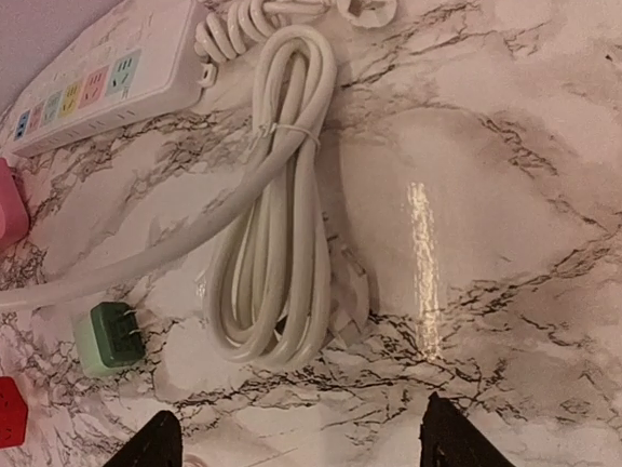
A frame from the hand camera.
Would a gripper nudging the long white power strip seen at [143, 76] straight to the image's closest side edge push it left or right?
left

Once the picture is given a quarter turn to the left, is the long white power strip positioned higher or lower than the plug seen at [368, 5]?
lower

